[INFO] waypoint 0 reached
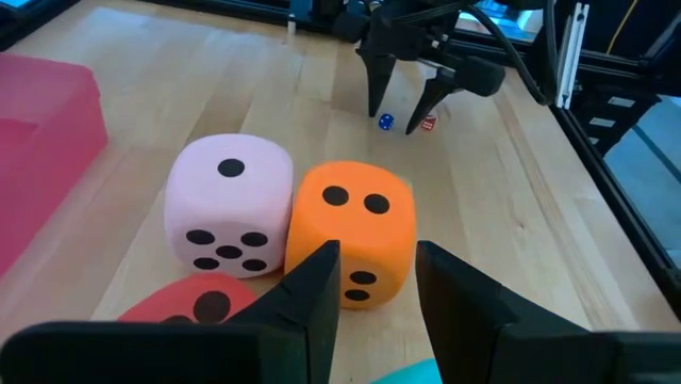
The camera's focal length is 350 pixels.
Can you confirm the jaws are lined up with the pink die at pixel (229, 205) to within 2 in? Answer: no
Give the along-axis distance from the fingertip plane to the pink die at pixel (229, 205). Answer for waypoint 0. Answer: ~4.0 in
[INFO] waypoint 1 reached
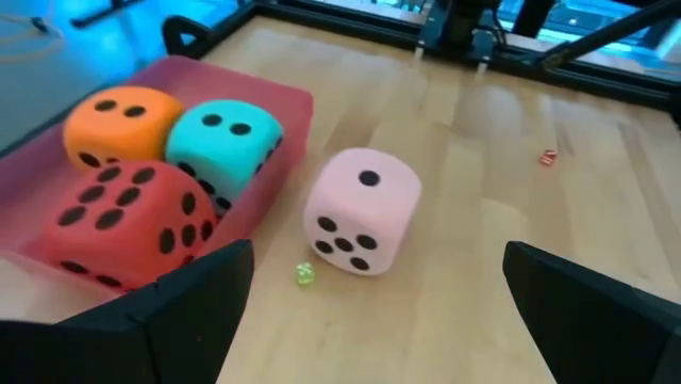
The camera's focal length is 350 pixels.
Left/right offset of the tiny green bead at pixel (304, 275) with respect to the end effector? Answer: left 1.7 in
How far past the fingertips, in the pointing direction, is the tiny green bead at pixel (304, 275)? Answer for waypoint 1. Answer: ~6.1 in
